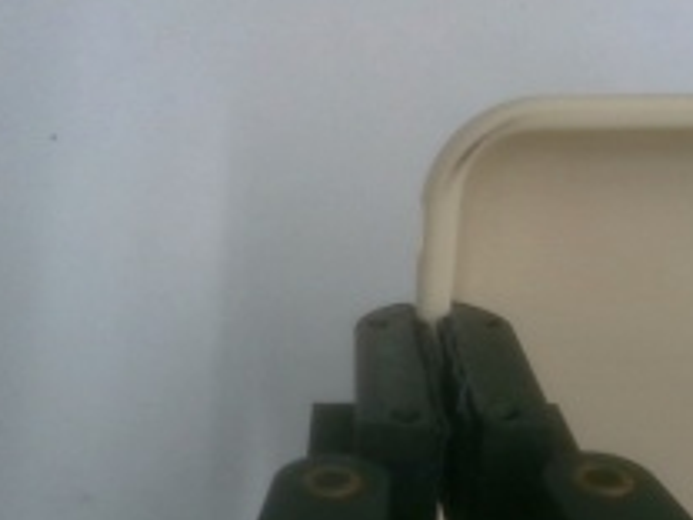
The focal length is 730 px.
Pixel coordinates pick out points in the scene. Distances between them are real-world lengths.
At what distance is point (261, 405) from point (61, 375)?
0.135ft

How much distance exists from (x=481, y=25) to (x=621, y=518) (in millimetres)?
154

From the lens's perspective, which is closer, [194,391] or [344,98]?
[194,391]

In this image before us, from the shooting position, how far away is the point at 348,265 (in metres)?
0.167

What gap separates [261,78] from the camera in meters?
0.174

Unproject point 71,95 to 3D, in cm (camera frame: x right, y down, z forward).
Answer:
(-6.0, -3.6, 16.3)

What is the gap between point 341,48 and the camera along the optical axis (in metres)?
0.180

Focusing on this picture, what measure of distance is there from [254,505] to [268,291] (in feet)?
0.150

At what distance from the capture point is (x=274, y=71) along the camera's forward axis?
175 millimetres

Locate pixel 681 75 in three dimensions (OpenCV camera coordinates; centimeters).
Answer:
(9.3, -5.1, 20.3)

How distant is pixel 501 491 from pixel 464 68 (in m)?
0.135

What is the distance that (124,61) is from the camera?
0.549 feet

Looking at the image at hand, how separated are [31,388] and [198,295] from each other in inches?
1.51

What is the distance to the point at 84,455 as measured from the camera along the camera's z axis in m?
0.144

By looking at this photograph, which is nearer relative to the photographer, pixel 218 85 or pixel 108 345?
pixel 108 345

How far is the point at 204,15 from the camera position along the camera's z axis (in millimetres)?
174

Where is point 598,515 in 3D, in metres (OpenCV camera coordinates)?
(0.023, 0.023, 0.064)

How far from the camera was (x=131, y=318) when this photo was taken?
15.3 centimetres

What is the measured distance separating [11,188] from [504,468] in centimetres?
12.4

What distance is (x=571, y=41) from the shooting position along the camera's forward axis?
0.197m

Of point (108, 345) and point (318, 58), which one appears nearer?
point (108, 345)
